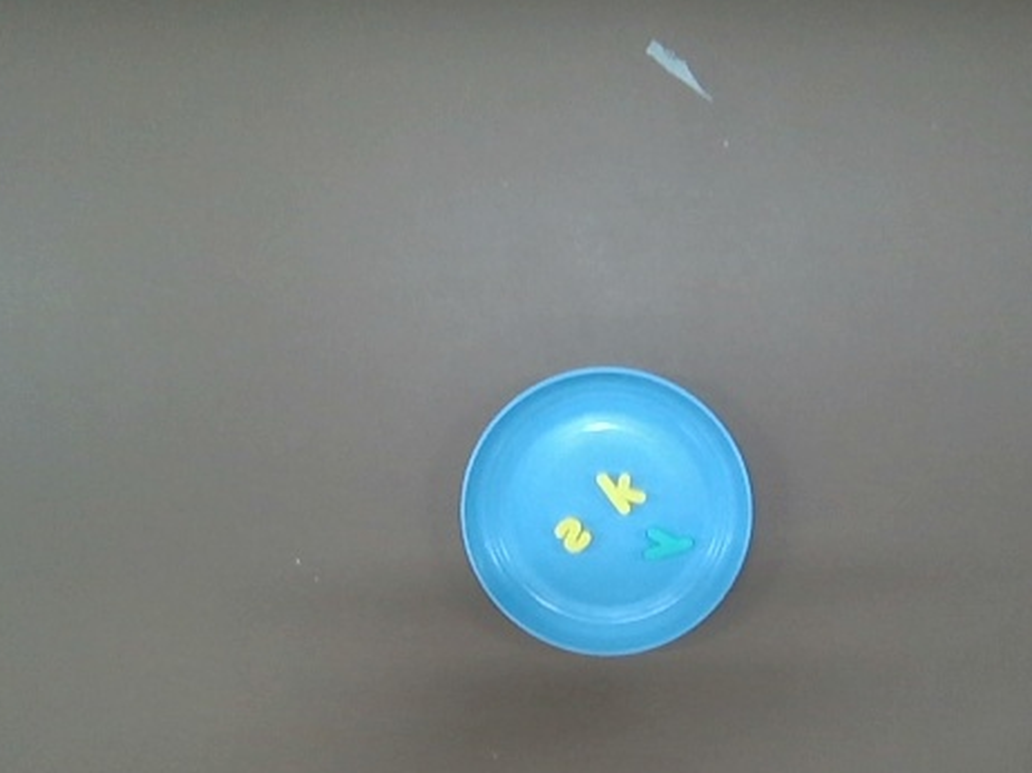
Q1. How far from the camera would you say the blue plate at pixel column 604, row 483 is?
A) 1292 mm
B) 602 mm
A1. B

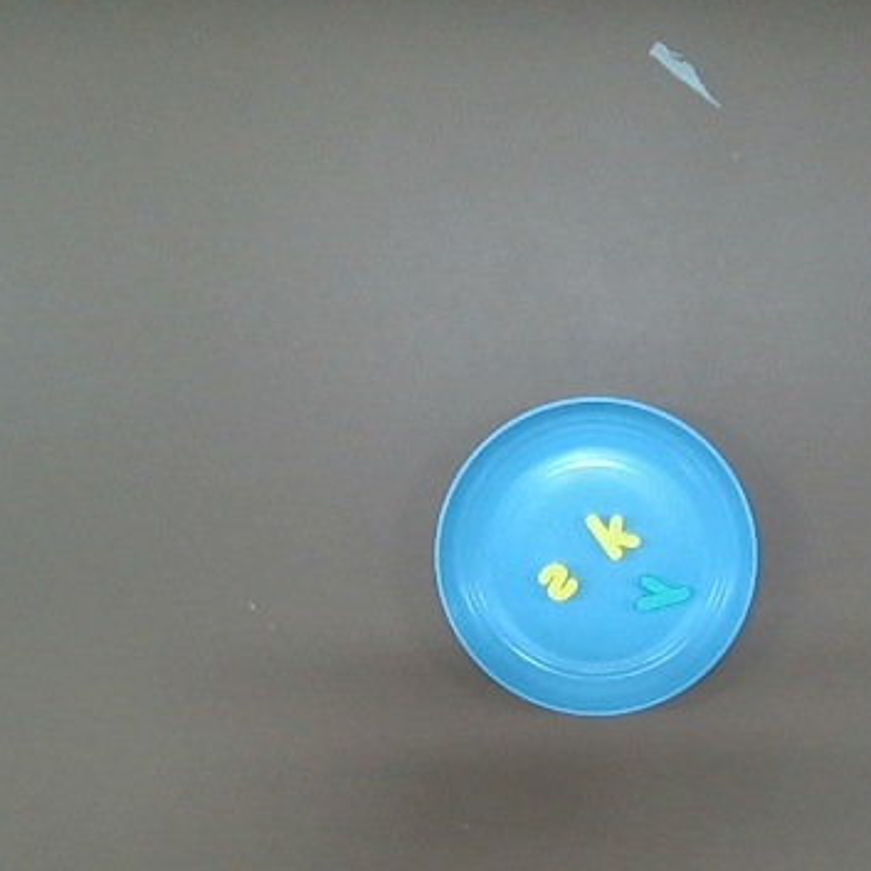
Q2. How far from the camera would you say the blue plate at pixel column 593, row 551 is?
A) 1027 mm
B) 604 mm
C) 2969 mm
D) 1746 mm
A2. B

